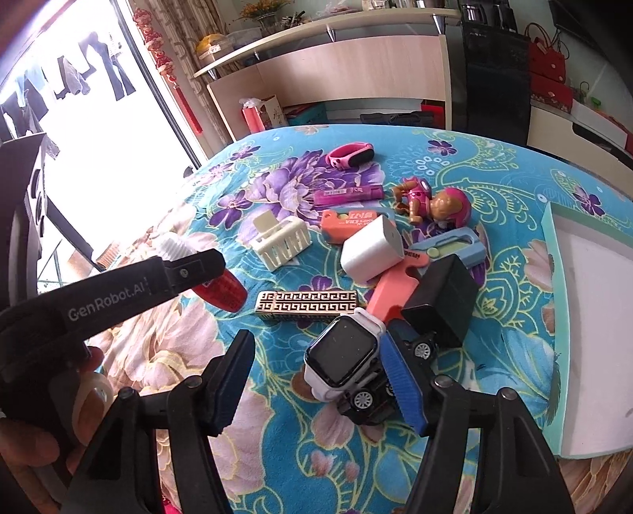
Find which of the spot at (309, 357) and the spot at (266, 232) lies farther from the camera.
spot at (266, 232)
Of the two, the spot at (451, 215) and the spot at (395, 448), which one is farther back?
spot at (451, 215)
From where this photo was taken, how far away is the spot at (209, 165)? (in inches) Roughly is fine. Just the number.
18
distance from camera to the spot at (492, 372)? (in inches) Roughly is fine. Just the number.
5
What's the depth to the spot at (328, 369)? (in inches) Roughly is fine. Just the number.
5
Kindly provide the distance between the spot at (328, 369) and the spot at (266, 232). (in inches) Roughly is fine. Just the number.
6
